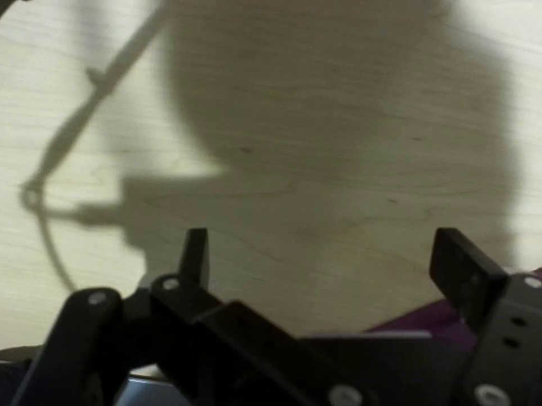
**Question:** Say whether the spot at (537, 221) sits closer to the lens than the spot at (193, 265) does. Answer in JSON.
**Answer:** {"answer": false}

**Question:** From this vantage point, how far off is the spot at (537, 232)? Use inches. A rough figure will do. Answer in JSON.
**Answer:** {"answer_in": 10}

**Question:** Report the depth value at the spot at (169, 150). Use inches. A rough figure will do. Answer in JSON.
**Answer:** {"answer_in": 9}

